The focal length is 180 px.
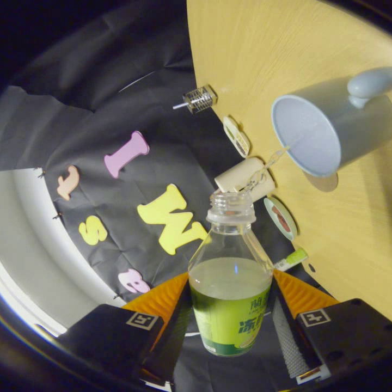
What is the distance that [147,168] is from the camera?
846mm

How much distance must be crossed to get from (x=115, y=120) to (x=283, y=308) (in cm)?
108.0

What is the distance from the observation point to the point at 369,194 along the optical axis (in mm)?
138

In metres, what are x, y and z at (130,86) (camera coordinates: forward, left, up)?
(0.768, 0.434, 0.722)

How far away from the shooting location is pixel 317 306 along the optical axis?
0.193 feet

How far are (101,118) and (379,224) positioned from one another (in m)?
1.249

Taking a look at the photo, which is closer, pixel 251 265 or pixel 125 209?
pixel 251 265

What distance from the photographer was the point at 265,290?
92mm

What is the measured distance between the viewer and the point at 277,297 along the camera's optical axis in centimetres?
8.2

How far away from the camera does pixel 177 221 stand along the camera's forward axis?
86.7 centimetres

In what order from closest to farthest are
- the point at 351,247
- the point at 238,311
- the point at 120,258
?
1. the point at 238,311
2. the point at 351,247
3. the point at 120,258

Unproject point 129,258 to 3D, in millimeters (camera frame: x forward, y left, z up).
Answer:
(985, 439, -437)

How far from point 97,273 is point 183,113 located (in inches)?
54.78

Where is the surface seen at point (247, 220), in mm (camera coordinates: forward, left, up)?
(104, -32, -18)

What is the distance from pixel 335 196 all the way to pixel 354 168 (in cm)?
10.1

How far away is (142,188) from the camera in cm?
87.2

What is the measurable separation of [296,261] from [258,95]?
0.654 m

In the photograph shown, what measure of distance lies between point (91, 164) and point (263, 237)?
3.570 feet

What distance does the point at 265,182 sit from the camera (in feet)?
1.586

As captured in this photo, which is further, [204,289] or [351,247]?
[351,247]

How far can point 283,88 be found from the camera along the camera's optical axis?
193 mm

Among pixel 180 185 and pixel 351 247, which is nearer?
pixel 351 247

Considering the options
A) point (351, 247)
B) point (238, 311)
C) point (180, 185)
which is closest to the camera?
point (238, 311)
